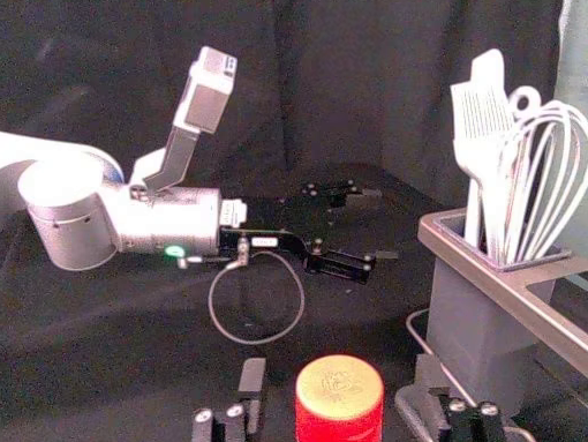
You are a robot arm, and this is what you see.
How much farther into the scene does the surface at (245, 186) lie than the surface at (134, 399)? Answer in cm. Round it. Digits only. -> 43
I'd like the distance from the camera to the red cap seen at (340, 411). Answer in cm. Round it. Digits only. -> 14
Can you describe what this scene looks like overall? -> A robot arm with a black two-fingered gripper reaches in from the left against dark fabric. A grey holder full of white kitchen utensils stands on the right, and a red container with a golden top is at the bottom between two black gripper fingers.
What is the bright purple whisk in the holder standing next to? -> The whisk is white; it's beside other white utensils.
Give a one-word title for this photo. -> Robotics
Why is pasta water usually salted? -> To season the pasta as it cooks
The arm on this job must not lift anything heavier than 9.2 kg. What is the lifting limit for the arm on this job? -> The arm's lifting limit is 9.2 kg.
how far apart the surface at (511, 257) and the red cap seen at (340, 411)
Answer in cm. Round it. Digits only. -> 15
